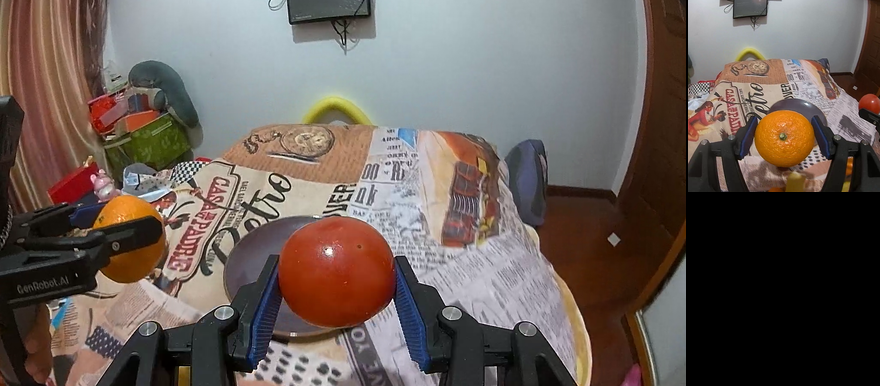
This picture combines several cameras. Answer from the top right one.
Estimate how far from the lens the tomato at x=870, y=103 is. (Unit: cm)

12.5 cm from the camera.

Estimate the distance from the camera to the dark plate at x=794, y=105. (Unit: cm)

I'd say 35.8 cm.

So how far away from us is pixel x=830, y=45 in this picture (cm)?

I'd say 137.4 cm.

Estimate how far from the lens pixel x=765, y=31 is. (Unit: cm)

I'd say 103.0 cm.

Depth of pixel x=757, y=29 from the viewer (cm)?

Close to 98.6 cm.

Find the distance between pixel x=714, y=108 and the camera. (Unit: cm)

It's roughly 29.5 cm from the lens.

What distance separates pixel x=721, y=64 from the dark plate at x=794, y=105 (cm)?

It comes to 123.4 cm.

